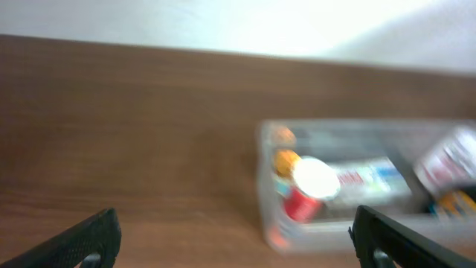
1. Does dragging the container at pixel (336, 141) leftward take it away from the middle of the image?
No.
2. To get the container at pixel (336, 141) centred in the shot as soon as possible, should the camera turn left or right?
Right.
